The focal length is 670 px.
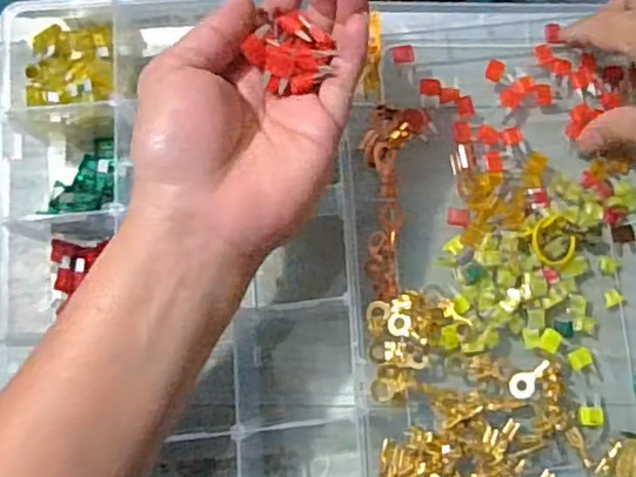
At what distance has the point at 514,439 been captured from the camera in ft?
1.062

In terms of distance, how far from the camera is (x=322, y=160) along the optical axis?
28.4cm

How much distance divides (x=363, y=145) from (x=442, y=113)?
48mm

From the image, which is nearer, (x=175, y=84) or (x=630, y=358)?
(x=175, y=84)

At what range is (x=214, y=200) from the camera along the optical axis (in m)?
0.263

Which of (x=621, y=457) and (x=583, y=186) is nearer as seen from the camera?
(x=621, y=457)

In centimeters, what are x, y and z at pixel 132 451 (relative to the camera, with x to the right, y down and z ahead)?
(-7.1, 8.3, 27.1)

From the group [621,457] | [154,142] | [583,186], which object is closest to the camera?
[154,142]

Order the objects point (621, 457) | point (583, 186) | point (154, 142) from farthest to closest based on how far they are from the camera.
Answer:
point (583, 186)
point (621, 457)
point (154, 142)

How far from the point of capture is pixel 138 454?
10.73 inches

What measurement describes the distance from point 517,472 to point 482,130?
0.585 ft

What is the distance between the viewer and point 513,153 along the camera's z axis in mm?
360

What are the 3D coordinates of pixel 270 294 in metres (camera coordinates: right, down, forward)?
(-0.025, 0.031, 0.374)

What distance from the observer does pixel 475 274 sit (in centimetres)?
34.1

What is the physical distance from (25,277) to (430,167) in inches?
8.91

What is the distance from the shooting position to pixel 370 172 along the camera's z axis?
35.2 centimetres

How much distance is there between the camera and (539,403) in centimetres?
32.7

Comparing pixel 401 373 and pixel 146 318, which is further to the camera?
pixel 401 373

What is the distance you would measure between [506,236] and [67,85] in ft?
0.787

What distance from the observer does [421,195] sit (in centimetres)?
36.6

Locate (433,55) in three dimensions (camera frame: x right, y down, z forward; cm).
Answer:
(6.8, -10.8, 39.1)

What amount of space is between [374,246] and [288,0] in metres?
0.124

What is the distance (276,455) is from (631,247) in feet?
0.727
